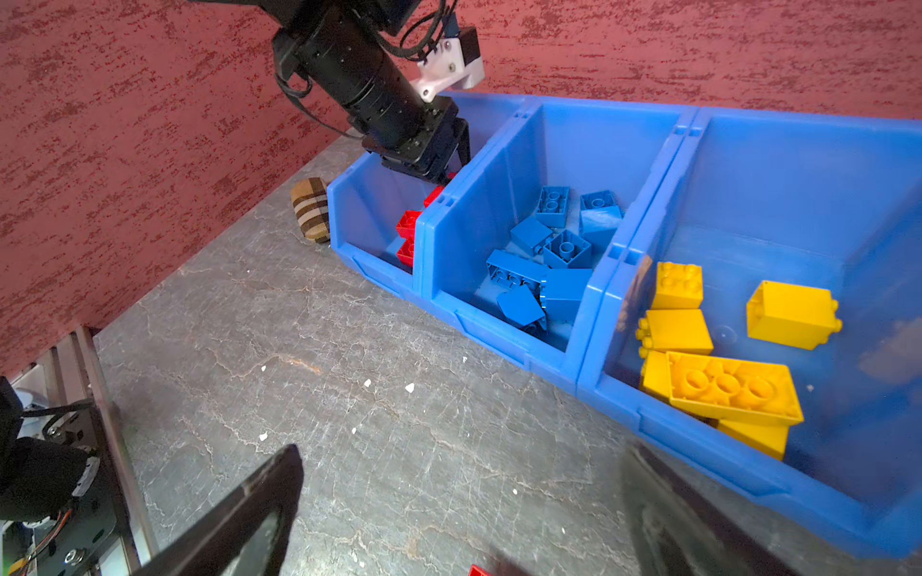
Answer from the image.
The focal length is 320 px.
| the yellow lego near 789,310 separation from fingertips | 28.4 centimeters |
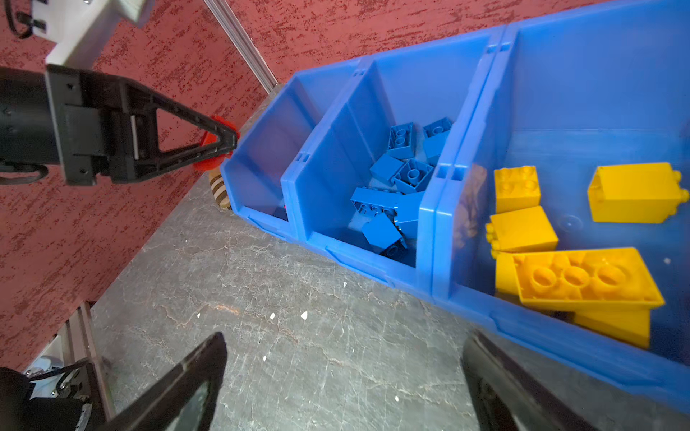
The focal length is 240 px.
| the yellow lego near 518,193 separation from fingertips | 20.1 centimeters |
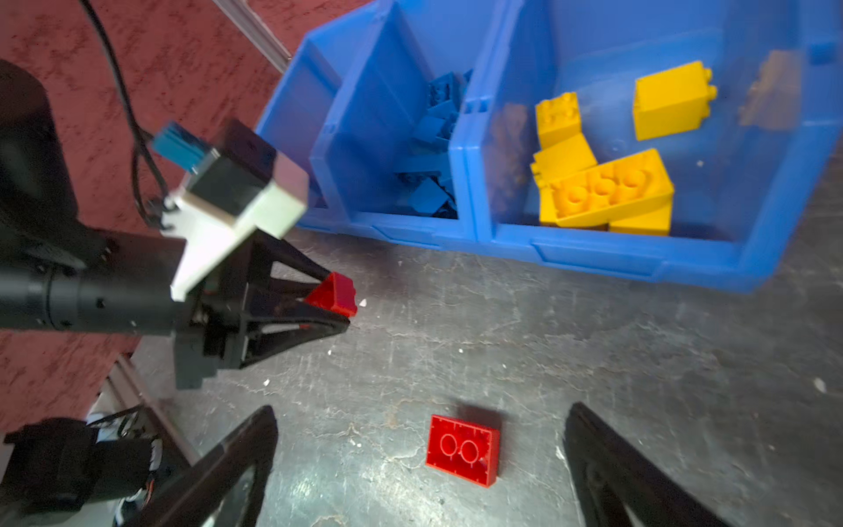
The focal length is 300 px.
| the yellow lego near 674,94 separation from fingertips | 27.2 centimeters |
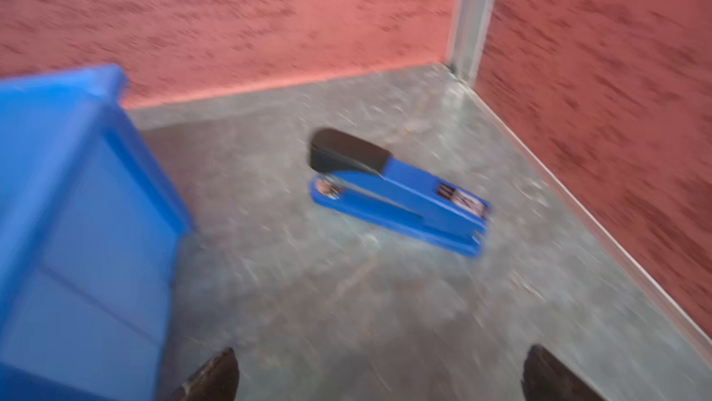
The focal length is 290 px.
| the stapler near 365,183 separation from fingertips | 14.2 centimeters |
